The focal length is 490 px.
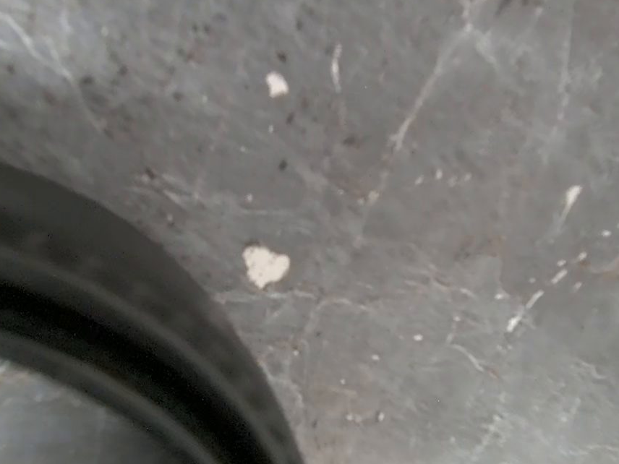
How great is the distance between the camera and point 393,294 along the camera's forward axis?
0.09 metres

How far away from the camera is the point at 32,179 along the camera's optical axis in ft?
0.22

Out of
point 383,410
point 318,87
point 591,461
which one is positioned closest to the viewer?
point 318,87

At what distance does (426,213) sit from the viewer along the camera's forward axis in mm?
89

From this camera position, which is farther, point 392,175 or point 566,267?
point 566,267

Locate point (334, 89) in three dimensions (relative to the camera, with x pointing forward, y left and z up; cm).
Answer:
(7.7, -0.3, 2.0)

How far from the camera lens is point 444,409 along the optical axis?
103mm

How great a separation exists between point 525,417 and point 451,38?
0.08 meters

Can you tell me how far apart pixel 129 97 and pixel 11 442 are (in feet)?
0.17

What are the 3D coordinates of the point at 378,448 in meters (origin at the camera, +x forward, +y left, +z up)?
(0.099, -0.014, -0.042)

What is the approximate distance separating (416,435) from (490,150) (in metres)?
0.06

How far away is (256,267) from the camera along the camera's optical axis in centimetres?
7.9

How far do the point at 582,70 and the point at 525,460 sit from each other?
8.2 cm

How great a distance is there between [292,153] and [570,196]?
0.193 feet

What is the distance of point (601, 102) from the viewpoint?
0.10 m

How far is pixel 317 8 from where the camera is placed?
0.239 feet

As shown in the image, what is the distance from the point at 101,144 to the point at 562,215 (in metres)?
0.09

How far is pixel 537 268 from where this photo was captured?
0.10 m

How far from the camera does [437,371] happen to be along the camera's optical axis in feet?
0.33

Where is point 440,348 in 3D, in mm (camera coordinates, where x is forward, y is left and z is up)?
(98, -26, -22)

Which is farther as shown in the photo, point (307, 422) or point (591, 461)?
point (591, 461)

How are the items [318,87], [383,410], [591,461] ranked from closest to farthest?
1. [318,87]
2. [383,410]
3. [591,461]
